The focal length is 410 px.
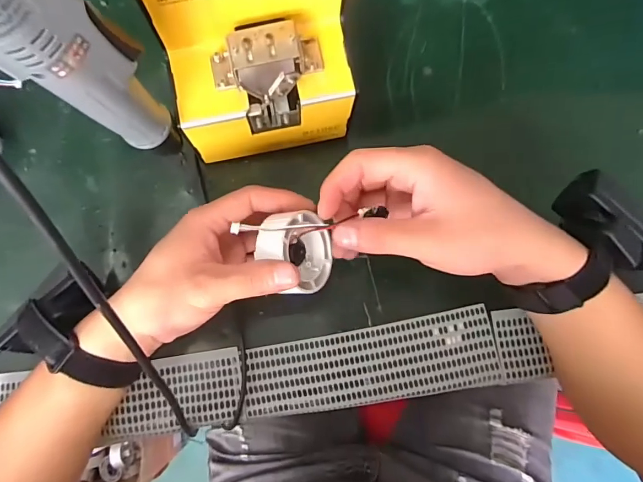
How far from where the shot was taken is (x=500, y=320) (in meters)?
0.337

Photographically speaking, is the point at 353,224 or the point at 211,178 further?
the point at 211,178

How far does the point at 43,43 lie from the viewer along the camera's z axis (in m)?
0.150

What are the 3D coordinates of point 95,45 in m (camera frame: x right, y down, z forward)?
(-0.096, -0.083, 0.171)

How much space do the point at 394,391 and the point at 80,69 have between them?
29.6 cm

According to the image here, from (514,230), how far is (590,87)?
22.5 cm

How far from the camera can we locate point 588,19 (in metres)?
0.395

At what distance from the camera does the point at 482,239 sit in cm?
24.7

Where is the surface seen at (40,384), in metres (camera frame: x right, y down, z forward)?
(-0.178, 0.091, 0.248)

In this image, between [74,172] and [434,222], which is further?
[74,172]

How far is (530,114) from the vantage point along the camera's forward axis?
37.0cm

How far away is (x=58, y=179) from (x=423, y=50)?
1.126 ft

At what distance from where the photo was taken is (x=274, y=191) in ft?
0.913

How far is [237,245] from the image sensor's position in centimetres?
29.2

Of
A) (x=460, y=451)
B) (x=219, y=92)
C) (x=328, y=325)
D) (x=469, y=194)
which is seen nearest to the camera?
(x=469, y=194)

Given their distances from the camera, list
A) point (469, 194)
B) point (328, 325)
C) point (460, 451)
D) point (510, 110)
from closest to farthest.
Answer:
point (469, 194) < point (328, 325) < point (510, 110) < point (460, 451)

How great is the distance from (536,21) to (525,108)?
3.42 inches

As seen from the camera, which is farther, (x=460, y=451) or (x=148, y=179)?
(x=460, y=451)

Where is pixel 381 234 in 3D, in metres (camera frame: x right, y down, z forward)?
(0.035, -0.004, 0.249)

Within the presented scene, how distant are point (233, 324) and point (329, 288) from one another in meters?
0.082

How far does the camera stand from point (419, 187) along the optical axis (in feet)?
0.813

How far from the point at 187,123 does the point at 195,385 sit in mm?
191

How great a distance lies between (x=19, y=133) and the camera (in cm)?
34.8
